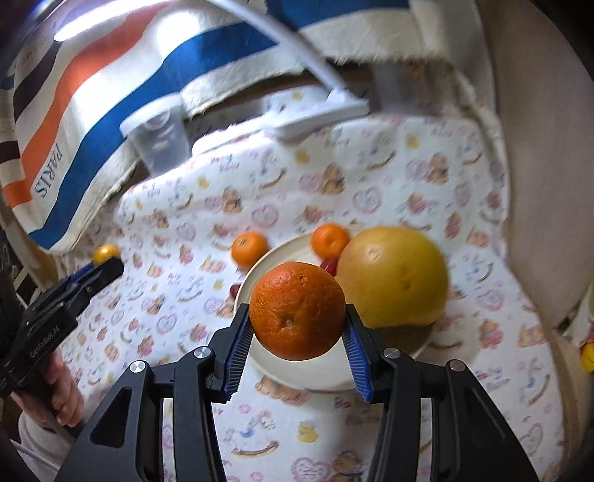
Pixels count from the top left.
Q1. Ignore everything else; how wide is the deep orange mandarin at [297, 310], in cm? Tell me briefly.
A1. About 4cm across.

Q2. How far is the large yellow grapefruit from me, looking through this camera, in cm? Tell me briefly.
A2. Approximately 13cm.

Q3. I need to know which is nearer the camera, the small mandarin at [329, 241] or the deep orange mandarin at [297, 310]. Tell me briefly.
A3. The deep orange mandarin is closer to the camera.

